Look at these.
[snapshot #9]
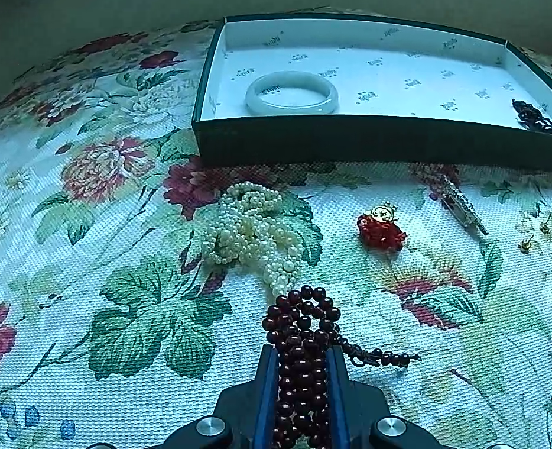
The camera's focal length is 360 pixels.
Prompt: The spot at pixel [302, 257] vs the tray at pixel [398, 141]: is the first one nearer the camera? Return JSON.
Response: {"value": true}

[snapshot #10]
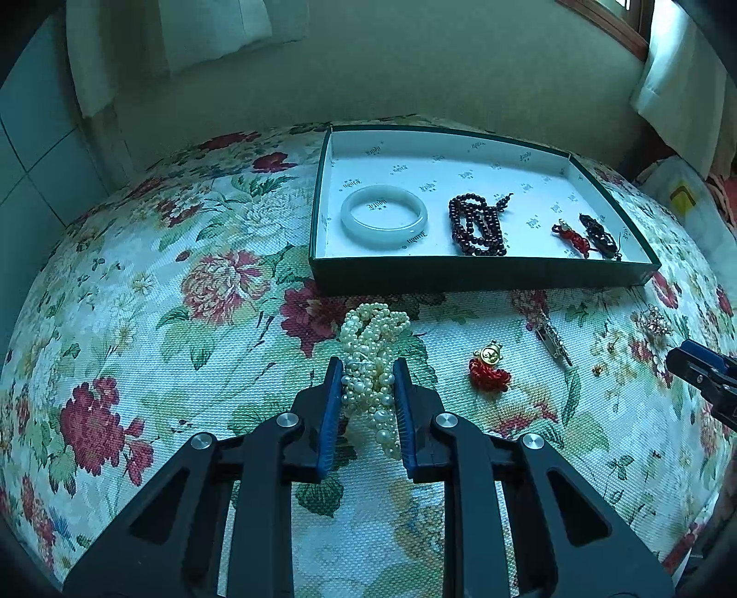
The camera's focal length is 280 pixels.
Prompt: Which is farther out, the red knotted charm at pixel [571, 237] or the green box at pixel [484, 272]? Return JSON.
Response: {"value": "red knotted charm"}

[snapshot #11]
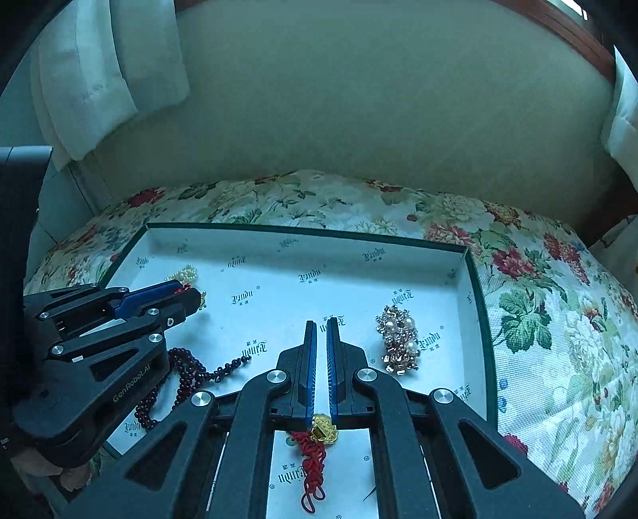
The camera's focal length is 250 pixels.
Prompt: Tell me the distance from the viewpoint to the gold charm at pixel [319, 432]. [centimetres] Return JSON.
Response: {"value_cm": 11.8}

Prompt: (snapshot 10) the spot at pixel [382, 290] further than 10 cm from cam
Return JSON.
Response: {"value": true}

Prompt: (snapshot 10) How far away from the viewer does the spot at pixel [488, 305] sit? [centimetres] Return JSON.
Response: {"value_cm": 17.9}

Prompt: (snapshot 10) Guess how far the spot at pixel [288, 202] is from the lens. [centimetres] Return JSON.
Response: {"value_cm": 24.2}

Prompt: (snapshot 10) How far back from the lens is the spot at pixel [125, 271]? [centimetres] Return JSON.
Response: {"value_cm": 19.3}

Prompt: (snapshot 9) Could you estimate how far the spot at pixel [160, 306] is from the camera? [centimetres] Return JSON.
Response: {"value_cm": 16.3}

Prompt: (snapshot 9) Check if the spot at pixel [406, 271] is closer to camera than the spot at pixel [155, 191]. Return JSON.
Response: {"value": true}

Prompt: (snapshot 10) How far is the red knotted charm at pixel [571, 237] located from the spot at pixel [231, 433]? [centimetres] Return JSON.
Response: {"value_cm": 30.8}

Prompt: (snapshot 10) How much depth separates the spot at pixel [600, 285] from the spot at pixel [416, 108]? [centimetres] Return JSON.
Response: {"value_cm": 26.2}

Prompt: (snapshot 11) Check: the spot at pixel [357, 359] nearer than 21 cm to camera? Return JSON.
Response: {"value": true}

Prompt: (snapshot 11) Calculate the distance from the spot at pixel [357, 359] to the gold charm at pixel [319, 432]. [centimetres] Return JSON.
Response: {"value_cm": 6.8}

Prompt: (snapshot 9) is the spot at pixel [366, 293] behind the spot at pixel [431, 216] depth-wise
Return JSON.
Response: {"value": false}

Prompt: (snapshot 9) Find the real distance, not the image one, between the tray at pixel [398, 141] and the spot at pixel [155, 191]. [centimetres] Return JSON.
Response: {"value_cm": 15.0}

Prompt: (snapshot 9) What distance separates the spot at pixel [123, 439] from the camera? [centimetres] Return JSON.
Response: {"value_cm": 12.1}

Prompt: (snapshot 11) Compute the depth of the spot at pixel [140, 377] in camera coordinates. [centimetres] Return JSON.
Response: {"value_cm": 7.0}

